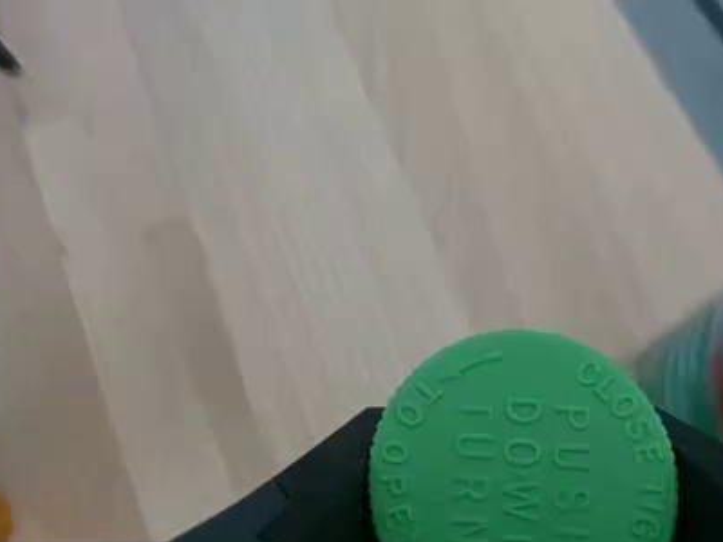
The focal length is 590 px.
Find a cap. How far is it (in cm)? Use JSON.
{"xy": [523, 476], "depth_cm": 7.8}
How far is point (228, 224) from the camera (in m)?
0.20
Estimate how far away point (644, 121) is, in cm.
22.9
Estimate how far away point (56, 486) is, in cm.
30.1
